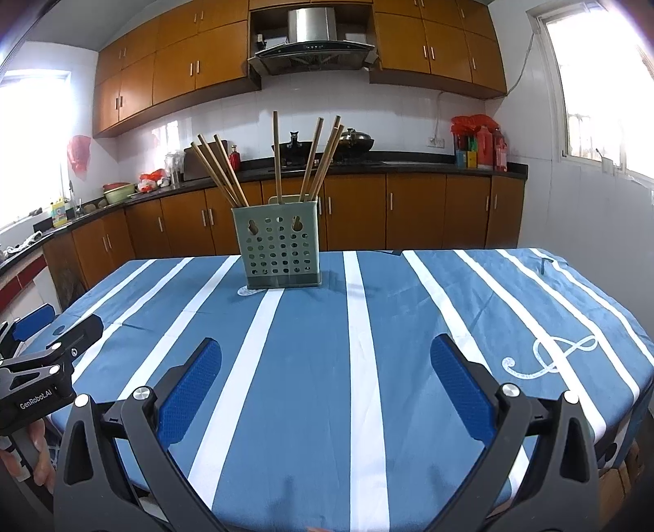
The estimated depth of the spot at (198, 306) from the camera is 0.36 m.
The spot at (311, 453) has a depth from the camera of 0.16 m.
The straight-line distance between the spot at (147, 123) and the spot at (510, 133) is 3.14 m.
